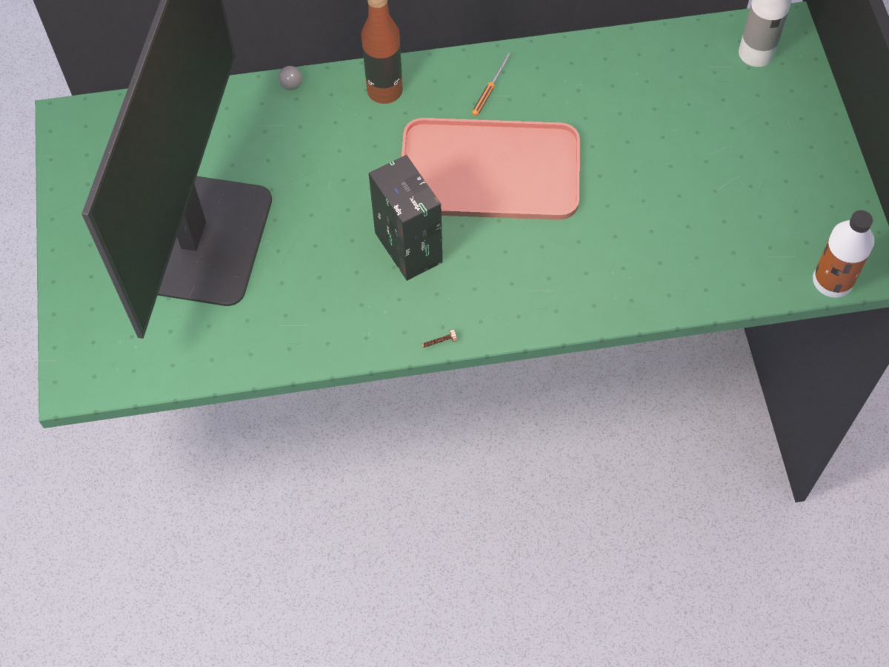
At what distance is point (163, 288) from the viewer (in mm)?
2047

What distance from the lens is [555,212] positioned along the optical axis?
2.11 metres

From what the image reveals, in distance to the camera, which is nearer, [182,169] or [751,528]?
[182,169]

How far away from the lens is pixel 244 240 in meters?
2.09

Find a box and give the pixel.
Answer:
(407, 217)

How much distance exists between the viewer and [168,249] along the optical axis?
6.249 ft

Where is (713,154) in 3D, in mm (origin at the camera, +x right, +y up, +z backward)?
(432, 288, -2163)

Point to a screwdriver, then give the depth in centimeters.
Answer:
[487, 90], 221.4 centimeters

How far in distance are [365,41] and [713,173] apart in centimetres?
59.0

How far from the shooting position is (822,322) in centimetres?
245.6

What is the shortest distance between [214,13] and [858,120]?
1.02m

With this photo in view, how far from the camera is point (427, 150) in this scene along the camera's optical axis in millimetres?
2171

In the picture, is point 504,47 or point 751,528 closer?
point 504,47

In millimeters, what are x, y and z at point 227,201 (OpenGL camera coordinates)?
(-341, 207, -2120)

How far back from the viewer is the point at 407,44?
8.651 feet

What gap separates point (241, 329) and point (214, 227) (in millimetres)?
183

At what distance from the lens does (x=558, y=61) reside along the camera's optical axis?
2.26 meters

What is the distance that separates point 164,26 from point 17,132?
1645mm

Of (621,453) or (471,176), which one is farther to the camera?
(621,453)
